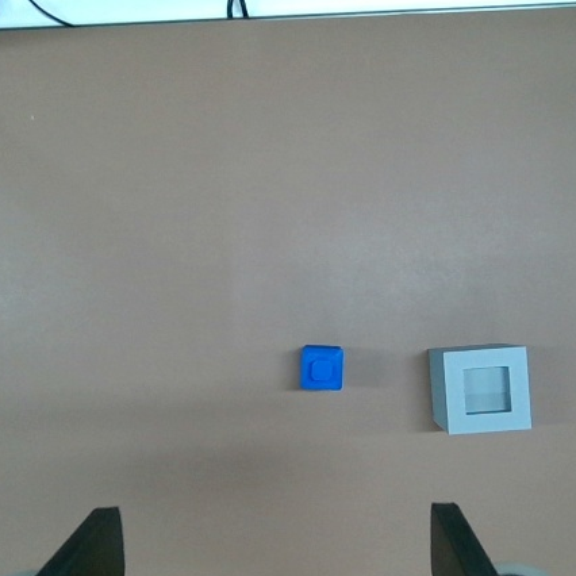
Input: From the fingertips, how far forward (along the gripper axis) is the small bright blue plastic block seen at (322,365)?
Output: 0.418 m
Input: Where does the small bright blue plastic block seen at (322,365) sit, left or right, with respect to the gripper?
Output: right
